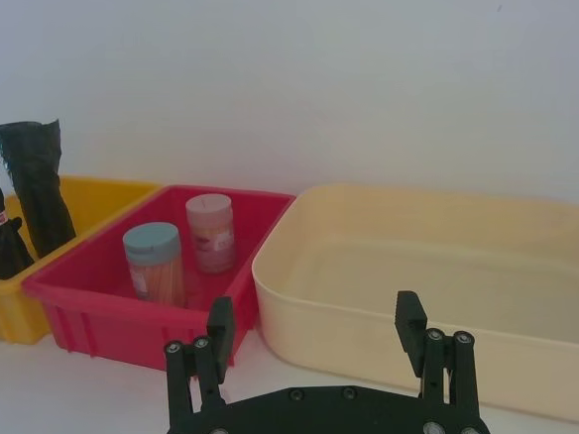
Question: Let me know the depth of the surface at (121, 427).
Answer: 11.0 inches

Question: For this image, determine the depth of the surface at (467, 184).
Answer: 18.4 inches

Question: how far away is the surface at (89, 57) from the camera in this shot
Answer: 21.2 inches

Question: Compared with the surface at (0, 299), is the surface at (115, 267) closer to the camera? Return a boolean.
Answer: false

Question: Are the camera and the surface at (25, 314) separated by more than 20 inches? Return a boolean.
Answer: false

